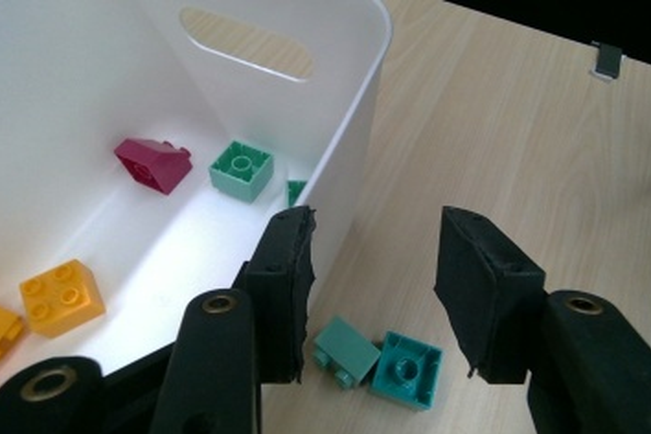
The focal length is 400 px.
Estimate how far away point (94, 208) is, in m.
0.268
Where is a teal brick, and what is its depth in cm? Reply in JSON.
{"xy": [405, 368], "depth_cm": 22.1}
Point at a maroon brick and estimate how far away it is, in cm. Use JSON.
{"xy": [151, 164], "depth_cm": 25.6}
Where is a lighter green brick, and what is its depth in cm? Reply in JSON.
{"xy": [346, 352], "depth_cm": 20.7}
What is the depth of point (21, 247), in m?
0.234
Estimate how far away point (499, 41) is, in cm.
39.0
